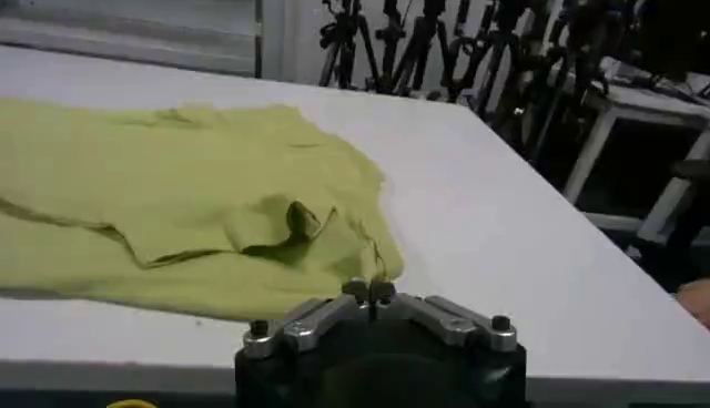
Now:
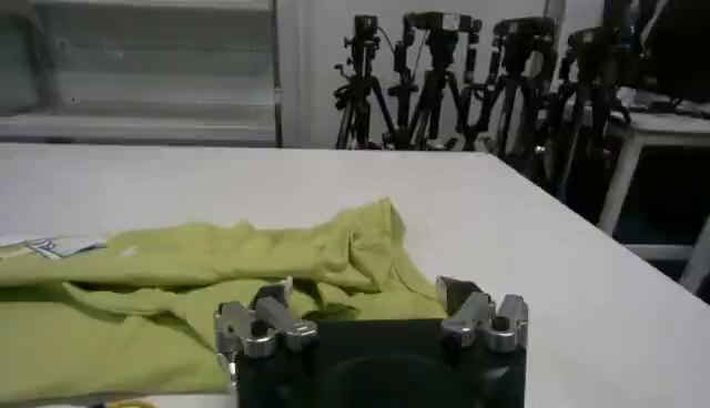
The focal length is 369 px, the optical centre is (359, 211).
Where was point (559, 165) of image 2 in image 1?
[536, 130]
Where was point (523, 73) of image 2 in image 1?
[513, 31]
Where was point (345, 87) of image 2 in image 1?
[332, 24]
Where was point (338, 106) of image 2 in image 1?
[323, 44]
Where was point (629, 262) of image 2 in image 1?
[570, 214]
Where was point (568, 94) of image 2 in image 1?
[555, 59]
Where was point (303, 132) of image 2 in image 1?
[286, 70]
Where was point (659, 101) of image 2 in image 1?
[640, 76]
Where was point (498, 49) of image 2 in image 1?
[492, 2]
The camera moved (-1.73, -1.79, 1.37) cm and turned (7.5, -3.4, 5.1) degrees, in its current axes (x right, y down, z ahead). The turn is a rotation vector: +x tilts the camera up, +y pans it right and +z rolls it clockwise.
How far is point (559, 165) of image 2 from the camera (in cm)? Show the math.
Match in image 1: (536, 130)
Lens distortion: small
With the camera's turn undone = (536, 130) rotated by (-7.5, 3.4, -5.1) degrees = (553, 161)
Disparity in x = 553 − 559 = -6 px, too small to triangulate
Depth ≈ 133.3 cm
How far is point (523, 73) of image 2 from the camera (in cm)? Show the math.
Match in image 1: (513, 31)
Lens distortion: small
With the camera's turn undone = (513, 31) rotated by (-7.5, 3.4, -5.1) degrees = (516, 71)
Disparity in x = 516 − 523 = -7 px, too small to triangulate
Depth ≈ 127.7 cm
